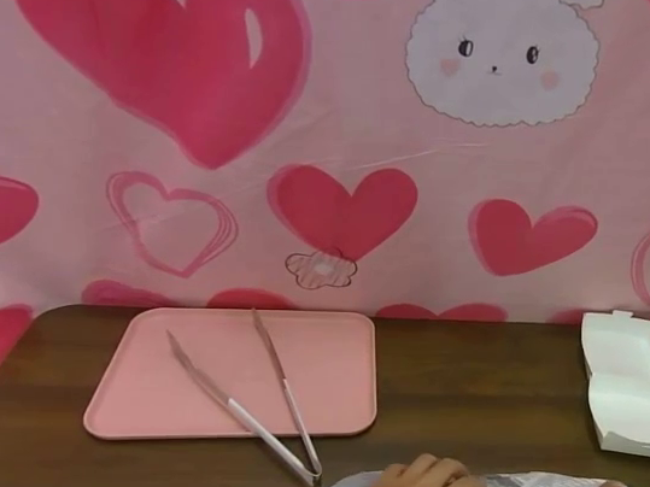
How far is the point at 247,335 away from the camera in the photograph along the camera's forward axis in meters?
0.73

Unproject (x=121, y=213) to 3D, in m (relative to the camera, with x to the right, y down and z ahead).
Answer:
(-0.222, -0.034, 0.711)

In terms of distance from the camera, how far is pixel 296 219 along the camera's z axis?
66.9 cm

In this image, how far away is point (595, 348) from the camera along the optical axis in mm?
693

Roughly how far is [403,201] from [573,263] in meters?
0.24

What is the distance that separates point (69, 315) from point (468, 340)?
1.755 feet

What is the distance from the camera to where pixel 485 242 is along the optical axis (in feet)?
2.19

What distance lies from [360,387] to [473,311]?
22.8cm

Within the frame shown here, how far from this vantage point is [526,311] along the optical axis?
0.78 metres

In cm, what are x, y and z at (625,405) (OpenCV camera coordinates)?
(35.4, 21.3, 60.2)

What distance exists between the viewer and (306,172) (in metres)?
0.62

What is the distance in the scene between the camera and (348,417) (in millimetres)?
623

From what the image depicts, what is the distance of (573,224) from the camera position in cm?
63.5

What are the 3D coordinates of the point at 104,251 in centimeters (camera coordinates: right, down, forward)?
(-25.2, 1.4, 73.9)

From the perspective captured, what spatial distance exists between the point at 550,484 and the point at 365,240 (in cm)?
36.4

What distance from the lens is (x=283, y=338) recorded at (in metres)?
0.72
